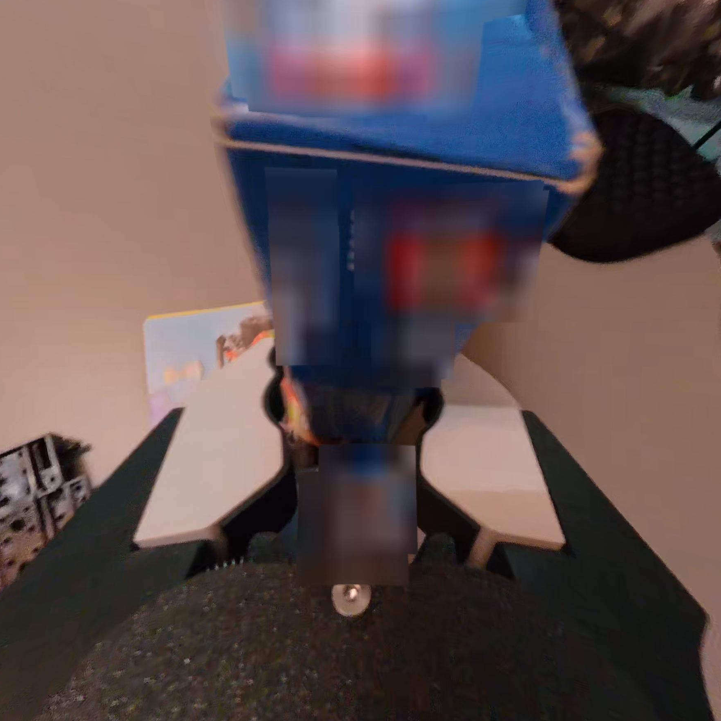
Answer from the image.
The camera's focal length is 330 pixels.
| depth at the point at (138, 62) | 25.3 cm |
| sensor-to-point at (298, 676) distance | 4.0 cm |
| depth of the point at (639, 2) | 25.2 cm |
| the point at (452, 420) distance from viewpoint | 8.7 cm |
